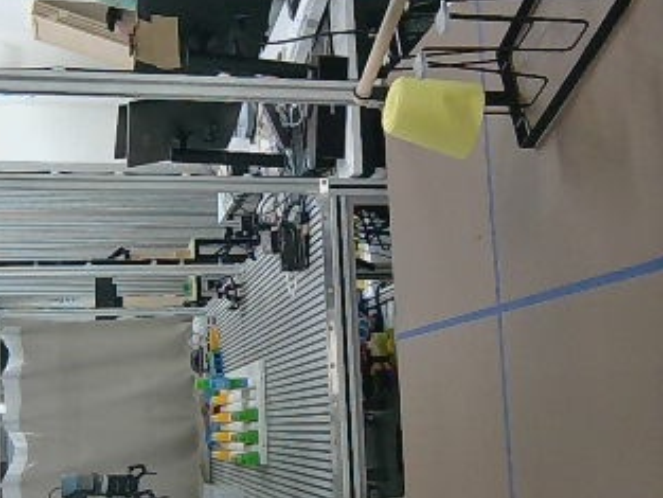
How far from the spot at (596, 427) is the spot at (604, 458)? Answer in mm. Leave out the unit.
31
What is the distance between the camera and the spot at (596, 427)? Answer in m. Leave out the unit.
0.903
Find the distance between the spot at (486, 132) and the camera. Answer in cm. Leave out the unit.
115.1
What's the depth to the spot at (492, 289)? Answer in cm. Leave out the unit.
113.3
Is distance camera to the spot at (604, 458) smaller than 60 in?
Yes.
